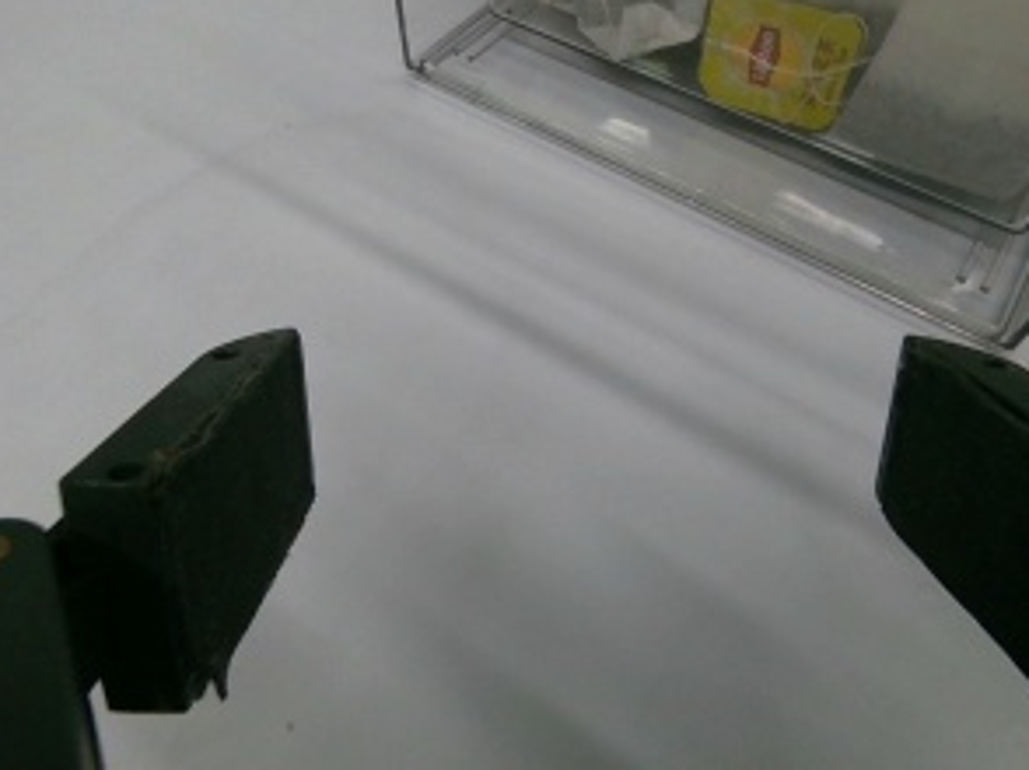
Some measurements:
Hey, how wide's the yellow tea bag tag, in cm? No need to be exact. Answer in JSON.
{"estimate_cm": 3}
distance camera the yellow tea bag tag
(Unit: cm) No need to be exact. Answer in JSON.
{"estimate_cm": 16}
